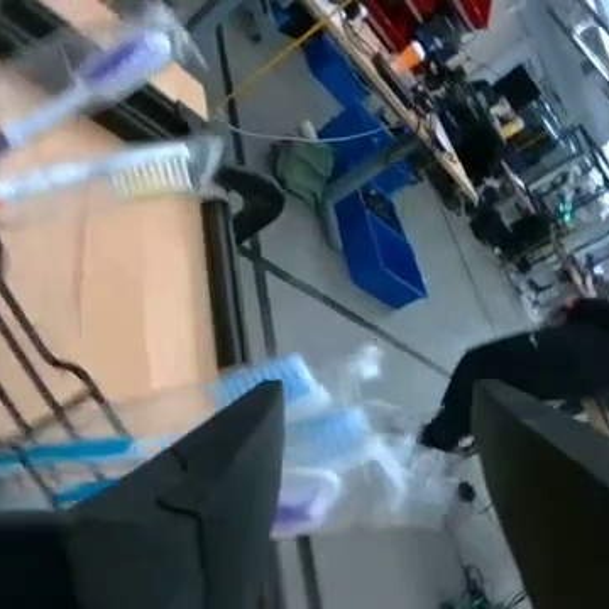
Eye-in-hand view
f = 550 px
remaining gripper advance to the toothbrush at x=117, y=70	9 centimetres.
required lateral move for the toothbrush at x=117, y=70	Left.
